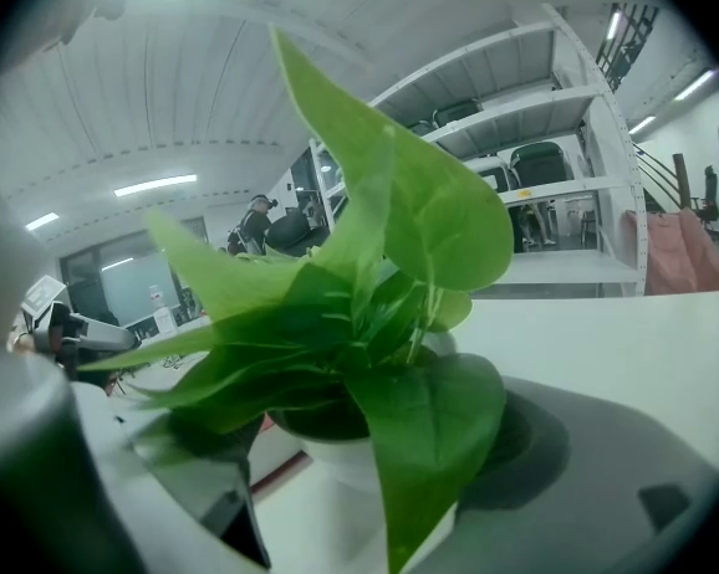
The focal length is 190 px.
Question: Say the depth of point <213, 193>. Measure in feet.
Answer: ~9.5 feet.

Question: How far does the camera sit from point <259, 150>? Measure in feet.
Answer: ~7.5 feet.

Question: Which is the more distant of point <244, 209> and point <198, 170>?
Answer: Point <244, 209>.

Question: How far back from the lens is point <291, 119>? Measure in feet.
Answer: ~6.0 feet.

